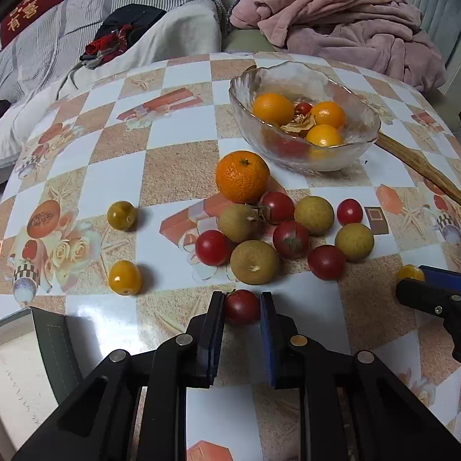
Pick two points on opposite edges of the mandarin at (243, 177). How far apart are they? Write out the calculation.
Actual size ≈ 3.5 cm
Edge pixels: (215, 173), (269, 181)
Size in the image = √((269 - 215)² + (181 - 173)²) = 55 px
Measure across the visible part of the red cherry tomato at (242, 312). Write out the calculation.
Actual size ≈ 2.0 cm
Edge pixels: (242, 289), (242, 325)
Size in the image = 325 - 289 = 36 px
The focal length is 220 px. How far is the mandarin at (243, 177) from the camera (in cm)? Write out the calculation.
Depth = focal length × actual size / size in the image = 220 × 3.5 / 55 = 14.0 cm
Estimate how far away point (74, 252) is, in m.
0.136
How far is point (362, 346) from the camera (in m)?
0.117
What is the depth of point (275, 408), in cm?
10.3
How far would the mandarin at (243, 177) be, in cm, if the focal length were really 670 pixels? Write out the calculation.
Depth = focal length × actual size / size in the image = 670 × 3.5 / 55 = 42.6 cm
